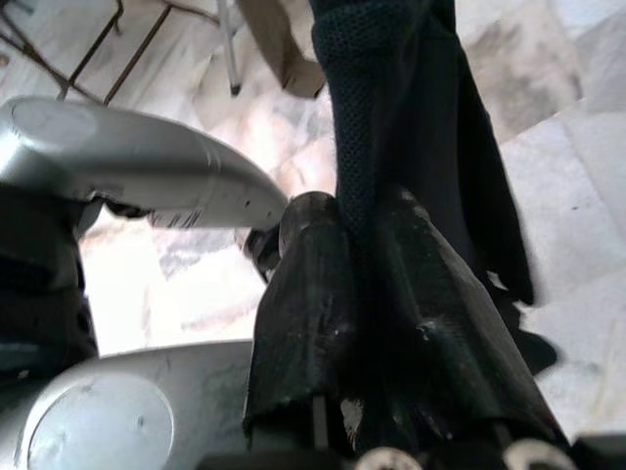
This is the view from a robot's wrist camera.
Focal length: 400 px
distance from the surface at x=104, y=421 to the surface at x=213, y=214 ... 0.23 meters.
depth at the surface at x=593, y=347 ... 0.63 meters.
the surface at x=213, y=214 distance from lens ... 0.38 meters.
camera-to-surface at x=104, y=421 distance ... 0.16 meters.
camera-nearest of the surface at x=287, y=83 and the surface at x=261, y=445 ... The surface at x=261, y=445.
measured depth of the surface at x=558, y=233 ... 0.71 meters.
